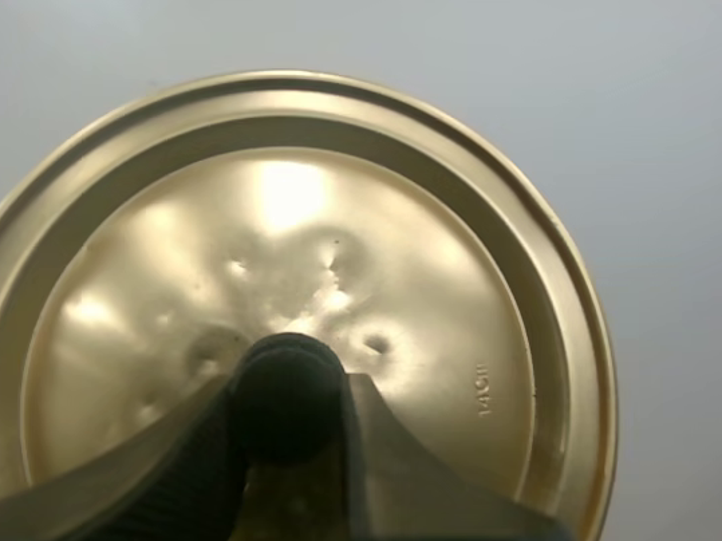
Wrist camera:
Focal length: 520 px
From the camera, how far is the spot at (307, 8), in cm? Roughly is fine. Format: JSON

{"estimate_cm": 42}

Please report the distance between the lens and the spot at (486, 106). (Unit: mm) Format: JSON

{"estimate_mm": 414}

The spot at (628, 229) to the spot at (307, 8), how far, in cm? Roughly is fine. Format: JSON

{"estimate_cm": 31}

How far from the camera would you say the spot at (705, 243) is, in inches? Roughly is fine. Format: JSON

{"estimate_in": 17}

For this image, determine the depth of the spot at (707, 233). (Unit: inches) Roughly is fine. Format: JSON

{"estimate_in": 17}

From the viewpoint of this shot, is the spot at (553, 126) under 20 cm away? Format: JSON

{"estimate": false}

